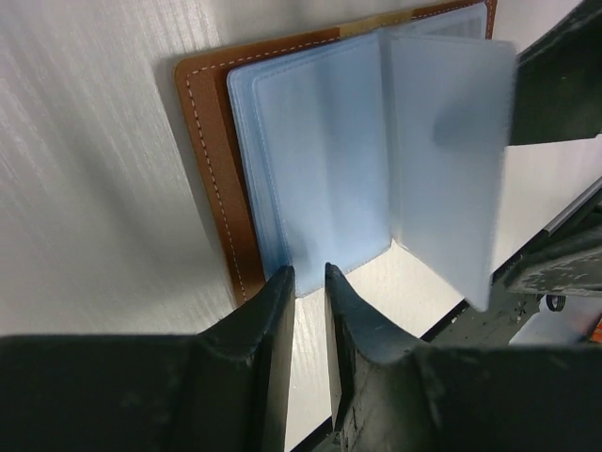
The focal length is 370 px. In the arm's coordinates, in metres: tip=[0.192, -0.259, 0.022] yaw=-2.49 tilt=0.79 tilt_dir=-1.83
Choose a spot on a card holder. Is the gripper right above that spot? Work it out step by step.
Card holder: pixel (372, 136)
Spot straight below the gripper: (307, 273)
Error right in the image ≈ 0.029 m
Error up in the image ≈ 0.052 m
Image right, in the arm's axes = (cos(yaw), sin(yaw)) = (cos(-2.49), sin(-2.49)) = (-0.795, -0.606)
Image up, in the arm's axes = (-sin(yaw), cos(yaw)) = (0.606, -0.795)
Move = error right · image right + error up · image up = 0.029 · (-0.795, -0.606) + 0.052 · (0.606, -0.795) = (0.008, -0.059) m
Goal = tip + move = (0.192, -0.259) + (0.008, -0.059) = (0.200, -0.318) m
Length of the move = √(0.008² + (-0.059)²) = 0.060 m
Lined up (within 0.02 m)? 0.060 ≥ 0.02, so no
